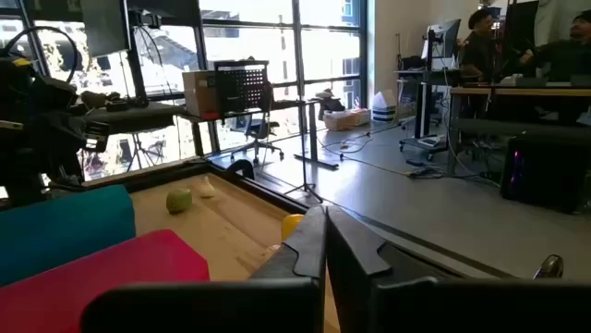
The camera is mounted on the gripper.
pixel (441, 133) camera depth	3684 mm.
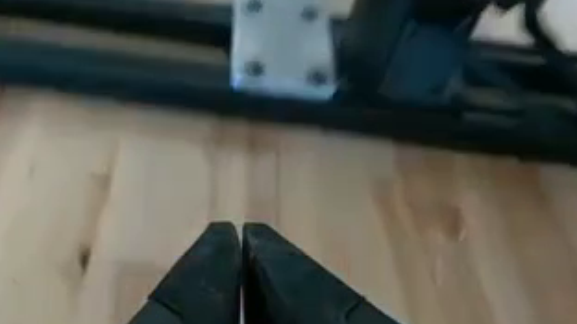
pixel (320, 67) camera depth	300 mm.
